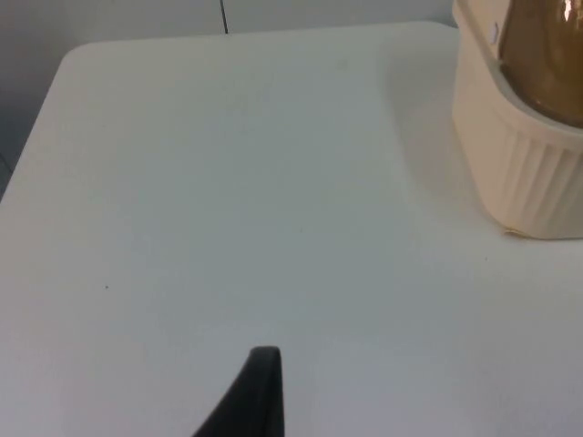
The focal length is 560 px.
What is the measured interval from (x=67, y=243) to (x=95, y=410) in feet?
0.55

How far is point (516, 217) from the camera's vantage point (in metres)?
0.47

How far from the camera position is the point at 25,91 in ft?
2.67

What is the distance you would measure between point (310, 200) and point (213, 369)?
0.616 feet

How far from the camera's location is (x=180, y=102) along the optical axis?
64.5cm

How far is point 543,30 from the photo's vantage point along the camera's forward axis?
0.43m

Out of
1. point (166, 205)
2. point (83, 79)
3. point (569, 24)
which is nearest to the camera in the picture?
point (569, 24)

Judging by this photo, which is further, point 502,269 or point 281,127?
point 281,127

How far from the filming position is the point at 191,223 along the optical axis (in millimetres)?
514

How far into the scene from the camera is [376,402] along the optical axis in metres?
0.39

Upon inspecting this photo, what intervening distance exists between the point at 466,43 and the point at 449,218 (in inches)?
6.06

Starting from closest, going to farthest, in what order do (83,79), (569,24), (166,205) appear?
(569,24), (166,205), (83,79)

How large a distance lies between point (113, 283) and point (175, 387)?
116 millimetres

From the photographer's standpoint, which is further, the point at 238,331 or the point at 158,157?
the point at 158,157

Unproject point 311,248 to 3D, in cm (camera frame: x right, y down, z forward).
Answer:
(1.5, 1.8, 48.7)

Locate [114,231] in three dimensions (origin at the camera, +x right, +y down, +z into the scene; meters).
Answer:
(-0.165, 0.003, 0.512)

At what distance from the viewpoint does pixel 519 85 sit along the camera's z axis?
437mm

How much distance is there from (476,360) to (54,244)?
1.212ft

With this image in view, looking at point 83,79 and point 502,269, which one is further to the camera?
point 83,79

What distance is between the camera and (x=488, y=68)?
444mm

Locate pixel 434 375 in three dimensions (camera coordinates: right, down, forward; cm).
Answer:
(10.0, 10.5, 40.2)

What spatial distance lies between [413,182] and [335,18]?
31.7cm

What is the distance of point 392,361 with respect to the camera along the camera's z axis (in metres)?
0.41
